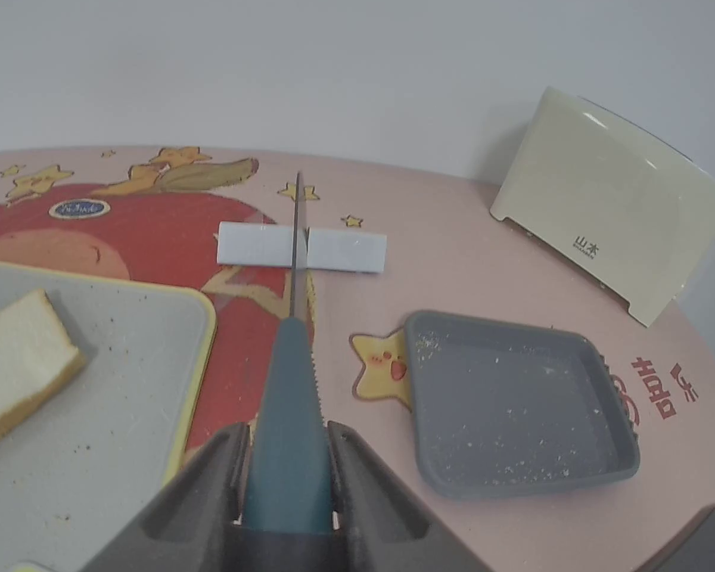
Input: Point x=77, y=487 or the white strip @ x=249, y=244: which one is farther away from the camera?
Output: white strip @ x=249, y=244
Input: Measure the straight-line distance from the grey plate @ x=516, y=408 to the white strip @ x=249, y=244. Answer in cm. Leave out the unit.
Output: 19.2
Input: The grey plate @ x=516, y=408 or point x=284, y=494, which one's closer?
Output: point x=284, y=494
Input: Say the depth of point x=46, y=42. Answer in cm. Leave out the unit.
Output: 18.9
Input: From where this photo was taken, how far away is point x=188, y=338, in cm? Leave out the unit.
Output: 14.8
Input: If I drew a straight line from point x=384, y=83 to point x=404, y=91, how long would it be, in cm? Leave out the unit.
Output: 2.8
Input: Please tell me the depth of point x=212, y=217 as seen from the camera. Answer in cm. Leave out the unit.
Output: 23.7
